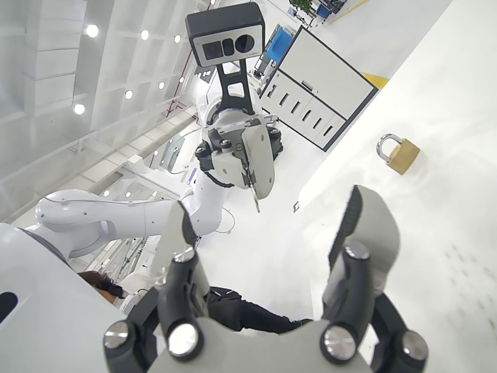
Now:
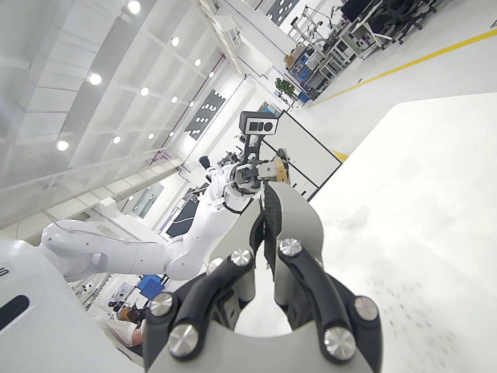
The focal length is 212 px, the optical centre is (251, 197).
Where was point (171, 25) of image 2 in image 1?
out of view
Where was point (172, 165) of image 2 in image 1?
[188, 114]
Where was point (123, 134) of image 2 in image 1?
[134, 87]
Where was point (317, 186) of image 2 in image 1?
[345, 119]
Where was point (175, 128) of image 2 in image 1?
[184, 72]
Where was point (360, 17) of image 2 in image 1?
out of view
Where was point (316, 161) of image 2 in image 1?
[345, 88]
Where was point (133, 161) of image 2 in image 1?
[150, 115]
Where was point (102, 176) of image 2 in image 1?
[124, 136]
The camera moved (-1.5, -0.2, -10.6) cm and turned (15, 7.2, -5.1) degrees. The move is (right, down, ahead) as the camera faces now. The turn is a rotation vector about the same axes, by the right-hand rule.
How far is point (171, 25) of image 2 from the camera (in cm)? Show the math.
Same point in image 1: out of view, so can't triangulate
Depth ~ 394.1 cm
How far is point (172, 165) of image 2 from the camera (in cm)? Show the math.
Same point in image 1: (188, 114)
Lens distortion: small
With the camera's turn undone = (188, 114) rotated by (-15, -7.2, 5.1) degrees = (168, 165)
Shift in x = 168 - 172 = -4 px, too small to triangulate
Depth ~ 646.3 cm
